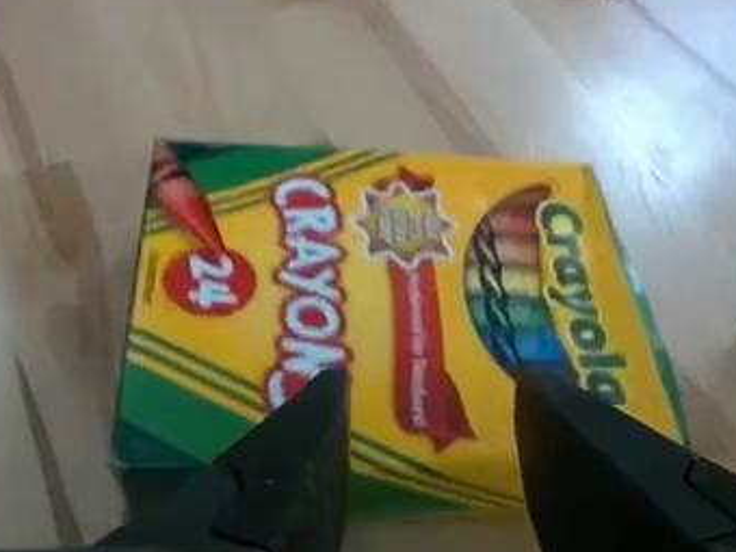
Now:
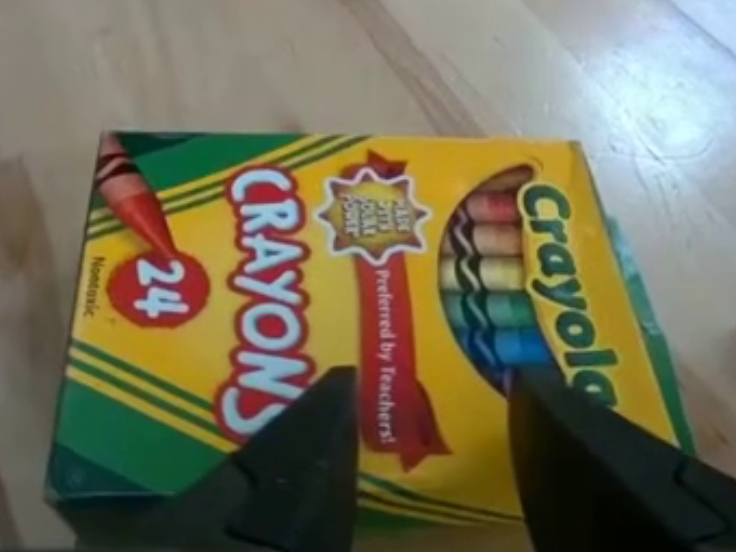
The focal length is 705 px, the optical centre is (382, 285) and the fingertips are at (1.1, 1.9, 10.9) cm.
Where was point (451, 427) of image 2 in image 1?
[476, 415]
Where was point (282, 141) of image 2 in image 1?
[319, 154]
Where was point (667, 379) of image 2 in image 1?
[671, 385]
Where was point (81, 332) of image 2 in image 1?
[139, 318]
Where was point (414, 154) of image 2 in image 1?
[440, 171]
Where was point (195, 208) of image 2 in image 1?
[242, 211]
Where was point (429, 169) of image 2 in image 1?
[455, 185]
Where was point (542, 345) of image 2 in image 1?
[557, 346]
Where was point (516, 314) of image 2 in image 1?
[534, 318]
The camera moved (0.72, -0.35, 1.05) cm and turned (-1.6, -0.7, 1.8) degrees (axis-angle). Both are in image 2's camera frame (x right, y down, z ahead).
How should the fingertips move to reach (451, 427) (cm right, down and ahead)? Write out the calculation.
Match in image 1: (476, 415)
Lens distortion: small
With the camera's turn undone = (476, 415) rotated by (1.6, 0.7, -1.8) degrees = (488, 392)
Disparity in x = 488 - 451 = 37 px
Pixels from centre = 488 - 382 = 106 px
Depth = (focal length * move right - pixels from centre * move ahead) / disparity = (705 * 0.72 - 106 * 1.05) / 37 = (507.6 - 111.3) / 37 = 396.3 / 37 = 10.7 cm
Right of the camera = (x - centre x) * depth / focal length = (451 - 382) * 10.7 / 705 = 1.0 cm
Down from the camera = (y - centre y) * depth / focal length = (427 - 285) * 10.7 / 705 = 2.2 cm
From the fingertips = (right, down, depth) - fingertips = (1.0, 2.2, 10.7) - (1.1, 1.9, 10.9) = (-0.1, 0.3, -0.2) cm
Between the fingers? yes
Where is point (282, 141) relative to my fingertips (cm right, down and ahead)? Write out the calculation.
Match in image 1: (319, 154)
Lens distortion: small
With the camera's turn undone = (319, 154) rotated by (1.6, 0.7, -1.8) degrees = (323, 136)
Disparity in x = 323 - 282 = 41 px
Pixels from centre = 323 - 382 = -59 px
Depth = (focal length * move right - pixels from centre * move ahead) / disparity = (705 * 0.72 - (-59) * 1.05) / 41 = (507.6 - (-61.95)) / 41 = 569.55 / 41 = 13.9 cm
Right of the camera = (x - centre x) * depth / focal length = (282 - 382) * 13.9 / 705 = -2.0 cm
Down from the camera = (y - centre y) * depth / focal length = (141 - 285) * 13.9 / 705 = -2.8 cm
From the fingertips = (right, down, depth) - fingertips = (-2.0, -2.8, 13.9) - (1.1, 1.9, 10.9) = (-3.1, -4.7, 3.0) cm
Between the fingers? no
